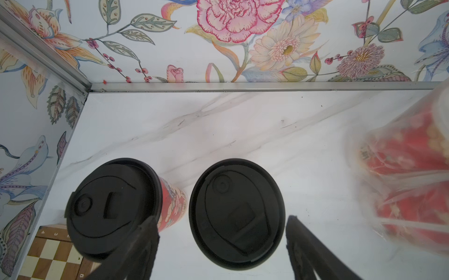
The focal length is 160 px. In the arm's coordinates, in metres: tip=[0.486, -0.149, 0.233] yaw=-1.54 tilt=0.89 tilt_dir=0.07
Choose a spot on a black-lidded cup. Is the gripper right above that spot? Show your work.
Black-lidded cup: pixel (236, 213)
Spot straight below the gripper: (225, 221)
Gap right in the image ≈ 0.010 m
Gap up in the image ≈ 0.006 m
Image right, in the arm's axes = (cos(yaw), sin(yaw)) = (cos(-1.54), sin(-1.54)) = (0.031, -1.000)
Image up, in the arm's axes = (-sin(yaw), cos(yaw)) = (1.000, 0.031)
Move = gap right × image right + gap up × image up = 0.010 × (0.031, -1.000) + 0.006 × (1.000, 0.031) = (0.006, -0.010) m
Goal = tip + move = (0.486, -0.149) + (0.006, -0.010) = (0.492, -0.159) m
Length of the move = √(0.006² + (-0.010)²) = 0.012 m
Lined up (within 0.02 m)? 0.012 < 0.02, so yes
